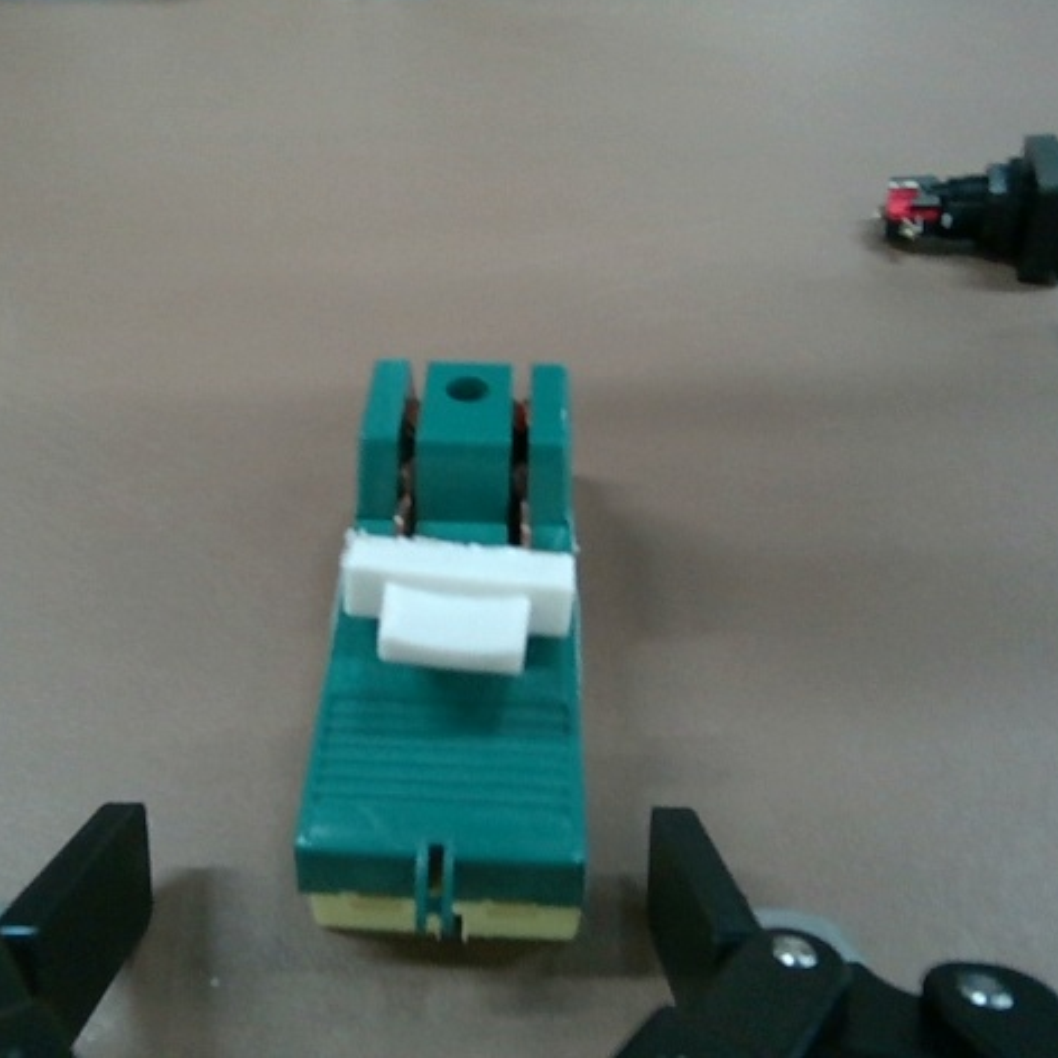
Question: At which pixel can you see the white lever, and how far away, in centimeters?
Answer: (460, 606), 13.9cm

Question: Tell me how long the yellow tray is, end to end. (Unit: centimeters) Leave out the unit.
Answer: Yellow tray not found.

